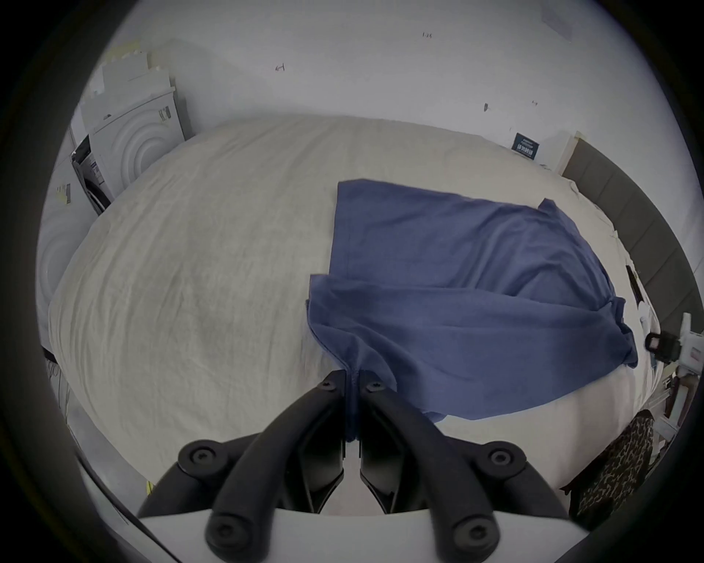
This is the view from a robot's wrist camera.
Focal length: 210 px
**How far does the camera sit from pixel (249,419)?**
It's about 5.3 inches away.

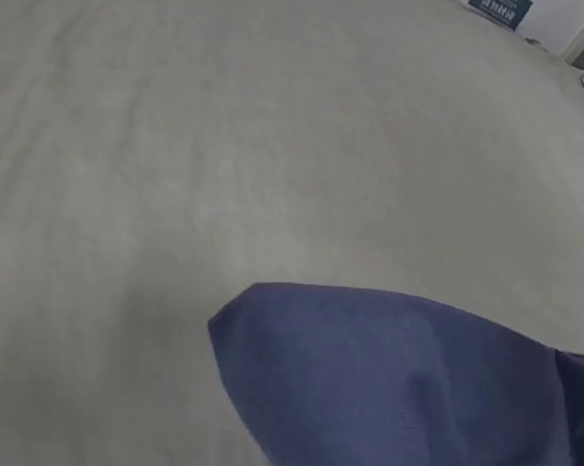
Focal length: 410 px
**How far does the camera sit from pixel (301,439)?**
It's about 4.0 inches away.

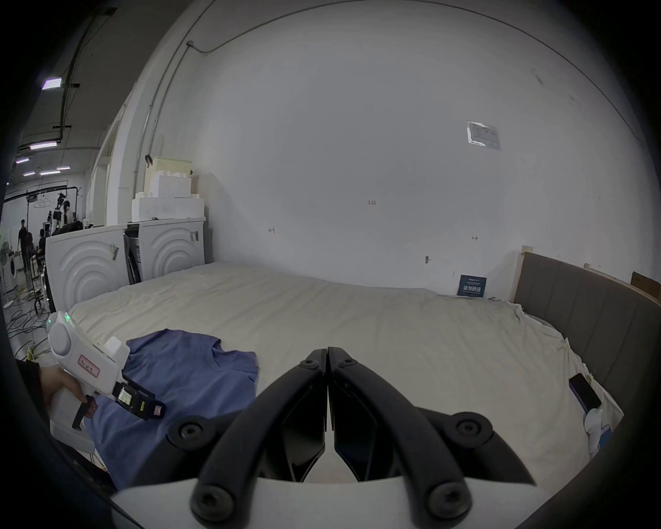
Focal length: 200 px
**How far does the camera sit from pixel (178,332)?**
It's about 17.9 inches away.

